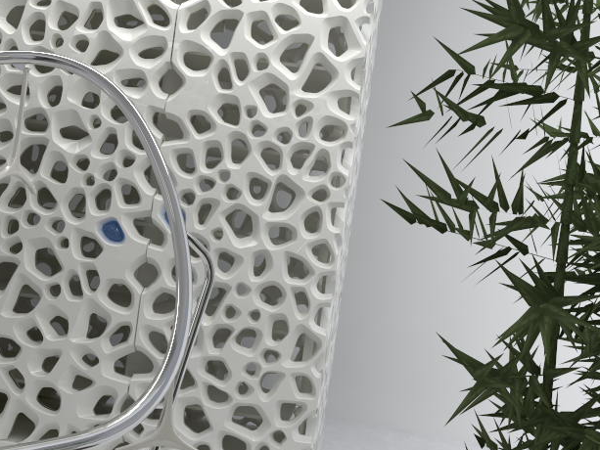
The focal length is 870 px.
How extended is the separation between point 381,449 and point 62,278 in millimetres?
2604

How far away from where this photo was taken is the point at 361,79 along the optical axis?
4.63 meters

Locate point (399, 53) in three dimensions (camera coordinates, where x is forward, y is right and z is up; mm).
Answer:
(6747, 771, 1321)

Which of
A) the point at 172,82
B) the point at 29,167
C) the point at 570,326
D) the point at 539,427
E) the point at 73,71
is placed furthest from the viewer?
the point at 29,167

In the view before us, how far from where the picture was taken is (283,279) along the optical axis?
4.52 metres

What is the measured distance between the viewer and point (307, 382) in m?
4.73

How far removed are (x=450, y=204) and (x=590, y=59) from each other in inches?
34.3

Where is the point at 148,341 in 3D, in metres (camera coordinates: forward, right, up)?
(4.62, -0.81, -0.62)

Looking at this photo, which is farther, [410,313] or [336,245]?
[410,313]

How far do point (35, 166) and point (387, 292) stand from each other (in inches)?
108

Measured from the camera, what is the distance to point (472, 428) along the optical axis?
6.63 m

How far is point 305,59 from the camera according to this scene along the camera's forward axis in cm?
453

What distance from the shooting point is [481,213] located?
6.66 m

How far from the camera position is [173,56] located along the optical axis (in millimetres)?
4598

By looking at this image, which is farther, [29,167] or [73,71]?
[29,167]

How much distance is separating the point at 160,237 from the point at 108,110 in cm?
86

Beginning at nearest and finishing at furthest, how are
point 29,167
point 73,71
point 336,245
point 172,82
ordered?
point 73,71 → point 336,245 → point 172,82 → point 29,167

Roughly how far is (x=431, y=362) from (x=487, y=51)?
7.98 feet

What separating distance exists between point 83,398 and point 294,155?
5.65 feet

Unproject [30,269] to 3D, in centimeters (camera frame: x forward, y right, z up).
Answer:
(467, -144, -24)

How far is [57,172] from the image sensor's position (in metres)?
5.83

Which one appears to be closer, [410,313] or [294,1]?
[294,1]

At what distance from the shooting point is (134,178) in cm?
461
